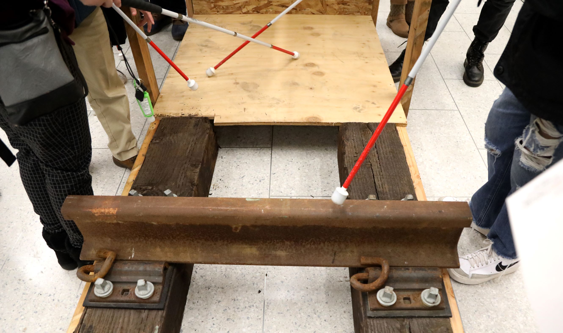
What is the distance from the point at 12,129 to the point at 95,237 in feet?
1.31

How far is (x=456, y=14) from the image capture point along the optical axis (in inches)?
127

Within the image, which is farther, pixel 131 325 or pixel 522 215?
pixel 131 325

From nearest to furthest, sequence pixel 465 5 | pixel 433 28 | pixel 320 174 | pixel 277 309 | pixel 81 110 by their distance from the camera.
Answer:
1. pixel 81 110
2. pixel 277 309
3. pixel 320 174
4. pixel 433 28
5. pixel 465 5

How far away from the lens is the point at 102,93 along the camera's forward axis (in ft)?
5.32

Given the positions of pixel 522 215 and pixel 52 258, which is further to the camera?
pixel 52 258

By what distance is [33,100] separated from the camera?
896 mm

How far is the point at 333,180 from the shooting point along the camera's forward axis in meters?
1.86

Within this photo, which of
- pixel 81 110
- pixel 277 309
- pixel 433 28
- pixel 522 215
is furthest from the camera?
pixel 433 28

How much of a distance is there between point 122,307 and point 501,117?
4.19 feet

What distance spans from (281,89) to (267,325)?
117 cm

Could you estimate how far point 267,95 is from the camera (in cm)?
198

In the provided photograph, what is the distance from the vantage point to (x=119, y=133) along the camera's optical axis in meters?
1.79

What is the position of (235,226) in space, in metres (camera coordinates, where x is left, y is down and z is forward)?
(0.14, 0.18, 1.17)

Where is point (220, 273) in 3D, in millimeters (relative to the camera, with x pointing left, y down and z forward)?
(238, 418, 1512)

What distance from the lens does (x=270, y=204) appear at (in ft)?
3.75

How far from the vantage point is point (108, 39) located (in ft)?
5.05

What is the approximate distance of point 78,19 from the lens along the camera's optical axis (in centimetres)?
135

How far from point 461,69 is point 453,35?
50cm

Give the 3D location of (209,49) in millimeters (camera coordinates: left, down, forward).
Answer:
(428, -700, 2305)

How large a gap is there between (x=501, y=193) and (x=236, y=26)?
182cm

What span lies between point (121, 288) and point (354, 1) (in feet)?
7.20

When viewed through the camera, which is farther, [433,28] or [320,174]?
[433,28]
